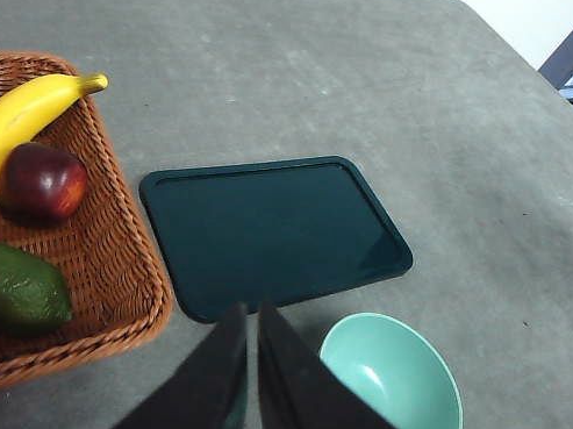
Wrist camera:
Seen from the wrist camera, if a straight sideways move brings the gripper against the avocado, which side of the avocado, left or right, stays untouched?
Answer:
Left.
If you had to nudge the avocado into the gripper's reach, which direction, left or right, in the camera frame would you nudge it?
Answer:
Right.
